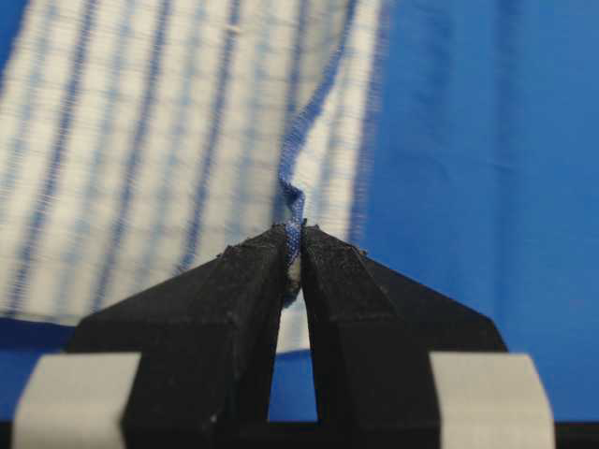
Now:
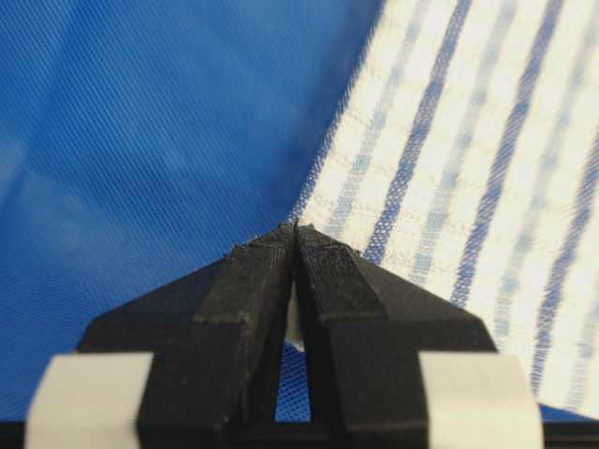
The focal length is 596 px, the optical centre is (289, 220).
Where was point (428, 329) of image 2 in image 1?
on the gripper
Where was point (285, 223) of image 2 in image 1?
moved
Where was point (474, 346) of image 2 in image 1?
on the gripper
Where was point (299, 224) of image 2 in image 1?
moved
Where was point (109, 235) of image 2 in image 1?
out of view
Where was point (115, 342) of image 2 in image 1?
on the gripper
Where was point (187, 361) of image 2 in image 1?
on the gripper
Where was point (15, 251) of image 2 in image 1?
out of view
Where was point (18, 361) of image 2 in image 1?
out of view
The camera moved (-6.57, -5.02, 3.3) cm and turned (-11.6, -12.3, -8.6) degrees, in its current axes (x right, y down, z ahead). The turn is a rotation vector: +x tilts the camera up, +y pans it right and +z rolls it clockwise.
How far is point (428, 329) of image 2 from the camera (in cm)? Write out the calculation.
Match in image 1: it moves with the camera, so can't triangulate
Depth by eye ≈ 9.1 cm
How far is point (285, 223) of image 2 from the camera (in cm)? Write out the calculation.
Match in image 1: it moved, so can't triangulate
Depth by eye ≈ 16.7 cm
